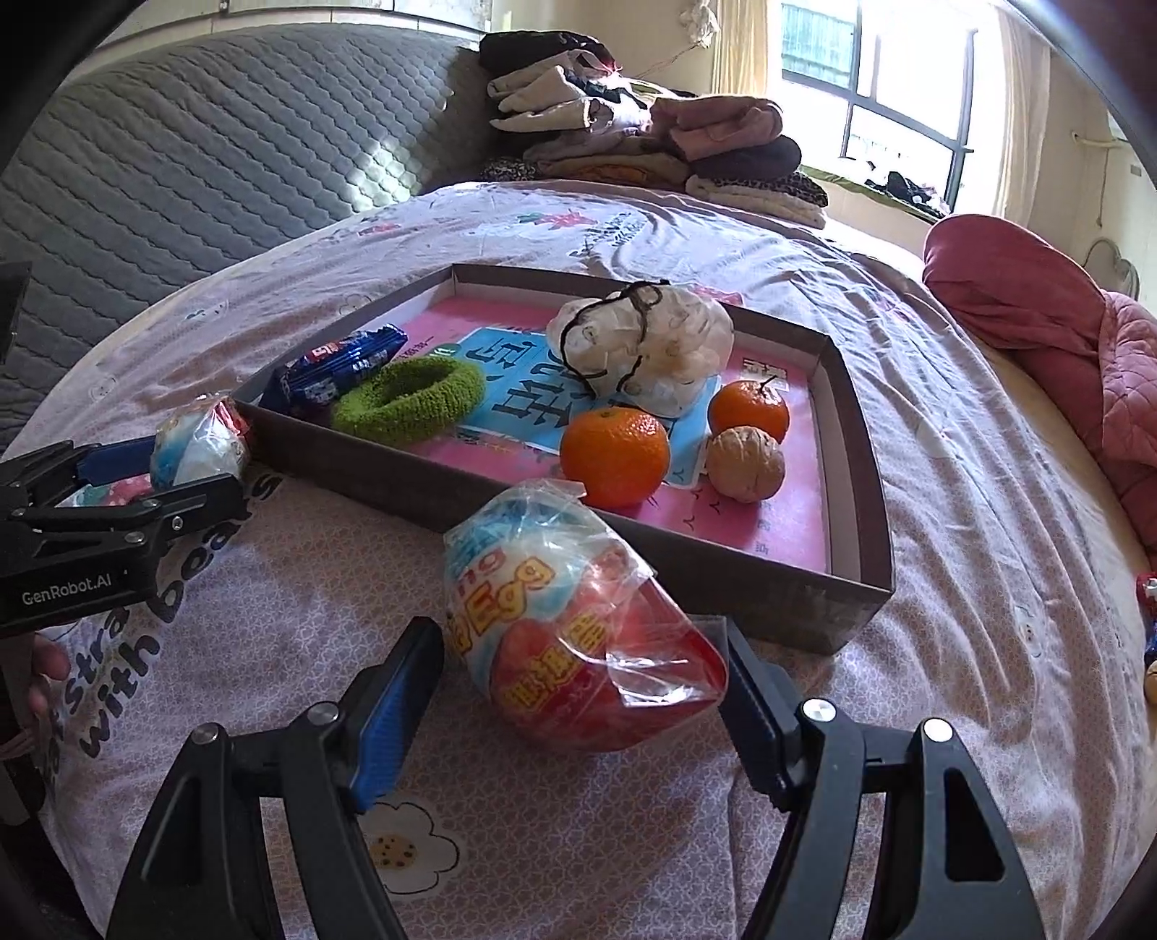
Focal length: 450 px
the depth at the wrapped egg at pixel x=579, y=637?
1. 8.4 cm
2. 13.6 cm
1.

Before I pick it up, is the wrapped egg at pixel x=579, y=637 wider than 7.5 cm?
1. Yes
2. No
2.

